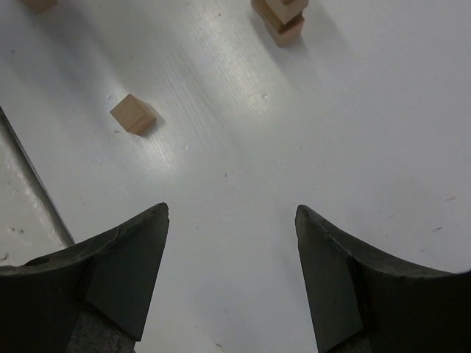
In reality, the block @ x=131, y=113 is 38 mm wide.
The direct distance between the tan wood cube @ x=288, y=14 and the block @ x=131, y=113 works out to 186 mm.
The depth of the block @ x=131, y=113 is 306 mm.
